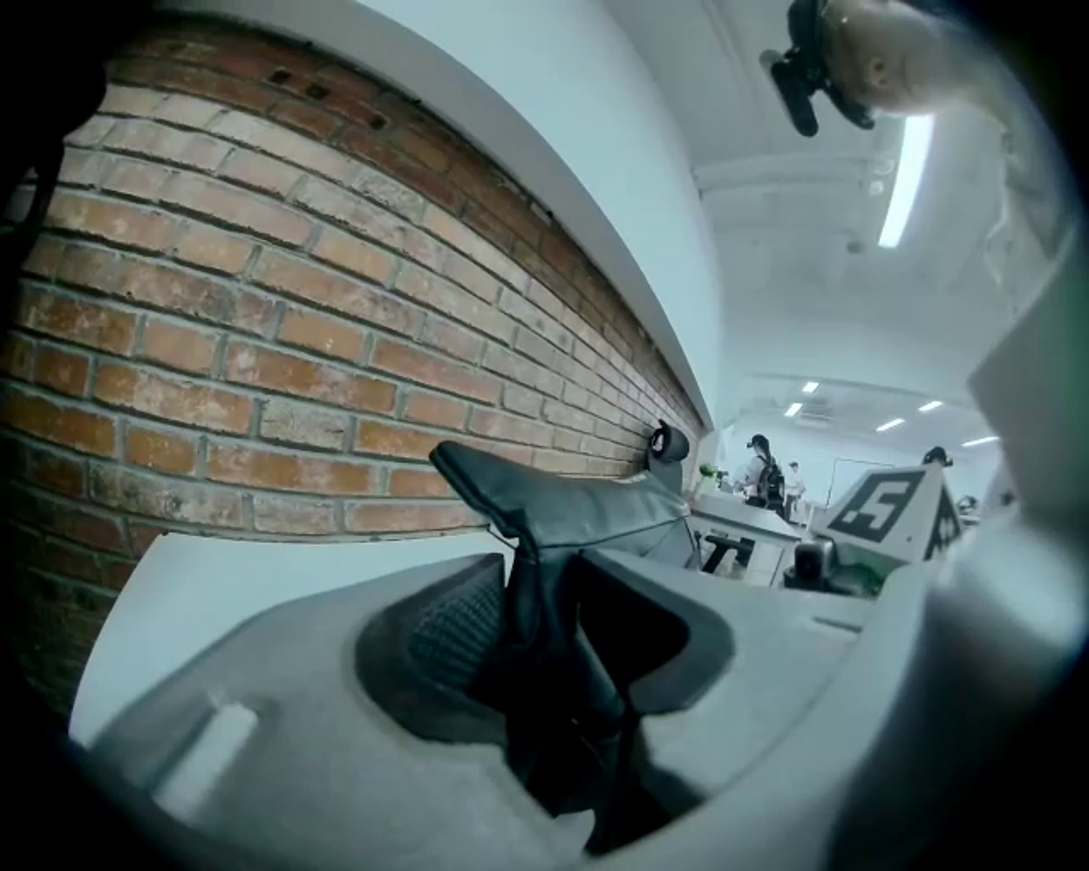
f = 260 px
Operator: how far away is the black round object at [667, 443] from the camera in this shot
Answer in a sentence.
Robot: The camera is 957mm from the black round object at [667, 443].
